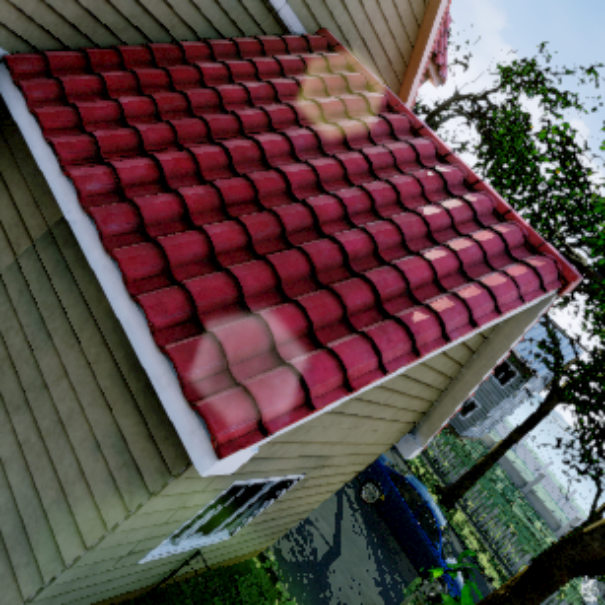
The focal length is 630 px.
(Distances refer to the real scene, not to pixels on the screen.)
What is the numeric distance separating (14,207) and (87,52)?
2043 mm

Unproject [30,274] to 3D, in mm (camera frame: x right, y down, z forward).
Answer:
(-2874, -325, 6681)

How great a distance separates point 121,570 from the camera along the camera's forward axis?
6922mm

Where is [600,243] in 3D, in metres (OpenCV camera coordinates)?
(3.43, -0.71, 7.25)

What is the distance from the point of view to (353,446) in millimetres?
9043

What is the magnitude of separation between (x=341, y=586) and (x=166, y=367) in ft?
32.4

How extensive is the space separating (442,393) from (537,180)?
6.43 meters

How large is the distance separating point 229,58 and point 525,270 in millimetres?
4716

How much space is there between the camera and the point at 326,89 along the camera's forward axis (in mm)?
8394

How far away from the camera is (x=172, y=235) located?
19.5 feet

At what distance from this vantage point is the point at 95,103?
22.1ft

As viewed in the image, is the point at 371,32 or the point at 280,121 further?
the point at 371,32

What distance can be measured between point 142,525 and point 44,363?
1803mm

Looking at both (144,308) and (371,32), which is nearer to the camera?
(144,308)

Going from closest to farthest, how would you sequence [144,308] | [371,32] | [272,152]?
[144,308] < [272,152] < [371,32]

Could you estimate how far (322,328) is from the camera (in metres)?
5.87

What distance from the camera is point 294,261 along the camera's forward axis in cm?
617

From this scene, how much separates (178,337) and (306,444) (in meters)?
2.62

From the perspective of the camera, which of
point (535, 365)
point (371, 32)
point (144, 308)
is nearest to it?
point (144, 308)

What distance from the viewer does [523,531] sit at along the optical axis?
1464 inches

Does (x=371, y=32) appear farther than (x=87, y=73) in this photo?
Yes

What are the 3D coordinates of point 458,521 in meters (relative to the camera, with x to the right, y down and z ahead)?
(6.16, 8.43, 26.55)

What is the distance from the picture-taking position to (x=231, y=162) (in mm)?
6878
